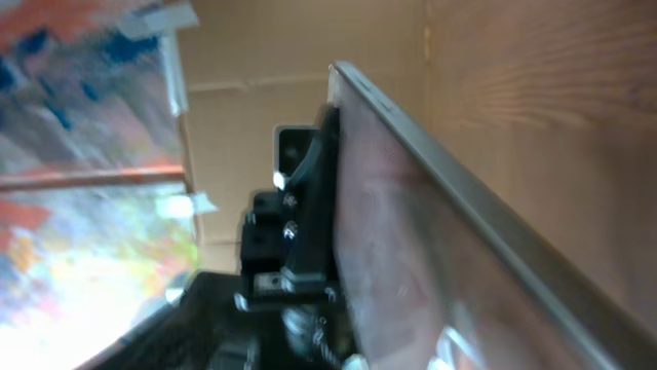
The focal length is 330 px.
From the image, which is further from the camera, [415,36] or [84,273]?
[84,273]

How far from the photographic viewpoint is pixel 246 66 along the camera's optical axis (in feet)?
2.502

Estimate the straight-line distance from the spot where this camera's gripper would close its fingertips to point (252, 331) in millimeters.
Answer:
157

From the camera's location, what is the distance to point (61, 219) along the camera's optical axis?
86.0 cm

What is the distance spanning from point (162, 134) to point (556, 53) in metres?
0.787

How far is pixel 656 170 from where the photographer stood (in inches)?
8.59

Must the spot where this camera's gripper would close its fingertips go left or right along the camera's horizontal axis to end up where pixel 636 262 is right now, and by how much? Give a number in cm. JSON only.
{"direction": "right", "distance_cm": 22.4}

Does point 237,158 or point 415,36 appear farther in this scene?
point 237,158

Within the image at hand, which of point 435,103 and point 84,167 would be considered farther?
point 84,167

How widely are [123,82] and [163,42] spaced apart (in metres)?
0.139

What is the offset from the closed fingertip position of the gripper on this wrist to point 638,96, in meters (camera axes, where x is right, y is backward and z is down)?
(0.215, -0.133, -0.095)

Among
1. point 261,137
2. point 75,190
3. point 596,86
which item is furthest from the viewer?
point 75,190

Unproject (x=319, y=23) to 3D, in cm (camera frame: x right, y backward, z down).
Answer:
(-1.3, -73.6, -35.5)

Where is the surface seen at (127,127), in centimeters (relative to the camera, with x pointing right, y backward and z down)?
(-48.3, -80.8, -13.5)

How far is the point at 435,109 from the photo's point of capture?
0.714m

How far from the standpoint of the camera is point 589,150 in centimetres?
27.5

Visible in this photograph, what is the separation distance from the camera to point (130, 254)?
0.865 metres

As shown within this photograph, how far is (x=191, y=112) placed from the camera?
790 mm

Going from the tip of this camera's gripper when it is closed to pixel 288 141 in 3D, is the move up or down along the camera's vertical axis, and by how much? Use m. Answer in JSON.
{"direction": "up", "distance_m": 0.066}

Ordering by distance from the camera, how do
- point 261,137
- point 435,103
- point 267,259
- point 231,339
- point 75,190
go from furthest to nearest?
point 75,190 → point 261,137 → point 435,103 → point 231,339 → point 267,259

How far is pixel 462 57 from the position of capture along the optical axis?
543 mm

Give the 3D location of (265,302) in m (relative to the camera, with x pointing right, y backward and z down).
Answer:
(-0.032, -0.179, 0.064)

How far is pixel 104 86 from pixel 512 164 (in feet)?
2.891

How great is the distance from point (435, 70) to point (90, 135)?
82.9cm

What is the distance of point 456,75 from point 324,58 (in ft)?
0.987

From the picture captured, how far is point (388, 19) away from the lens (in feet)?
2.376

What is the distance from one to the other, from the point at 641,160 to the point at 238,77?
72.1cm
